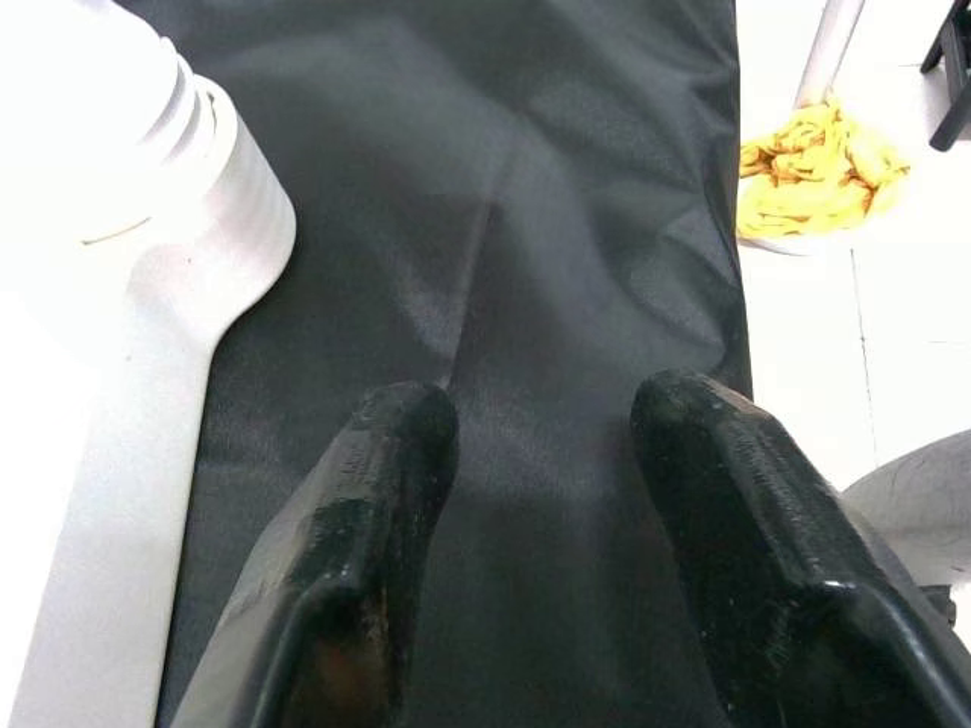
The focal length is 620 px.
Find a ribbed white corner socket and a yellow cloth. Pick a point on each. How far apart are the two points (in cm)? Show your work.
Ribbed white corner socket: pixel (190, 223), depth ≈ 11.0 cm
Yellow cloth: pixel (824, 170), depth ≈ 89.3 cm
Offset across the image ≈ 59.3 cm
Depth offset = 89.3 - 11.0 = 78.3 cm
Straight-line distance = √(offset across the image² + depth offset²) = √(59.3² + 78.3²) = 98.2 cm
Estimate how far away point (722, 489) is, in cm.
7.1
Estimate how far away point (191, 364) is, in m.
0.120
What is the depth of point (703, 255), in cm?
13.9
